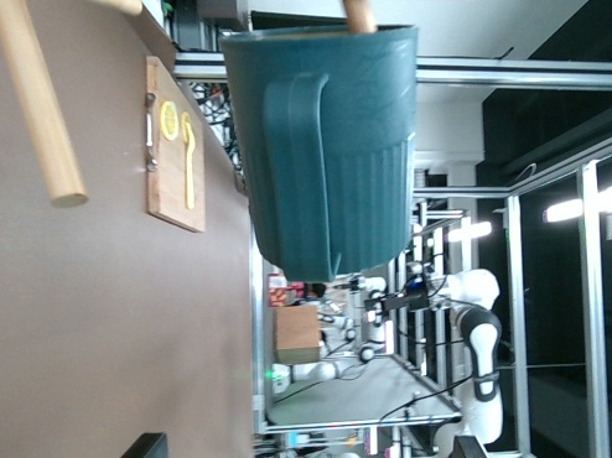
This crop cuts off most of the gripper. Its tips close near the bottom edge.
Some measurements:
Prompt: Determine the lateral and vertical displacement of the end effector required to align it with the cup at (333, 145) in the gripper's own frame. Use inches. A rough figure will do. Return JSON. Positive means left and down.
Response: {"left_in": 0, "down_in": -4}

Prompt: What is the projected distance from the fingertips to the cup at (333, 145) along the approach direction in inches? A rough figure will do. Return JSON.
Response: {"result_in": 1}

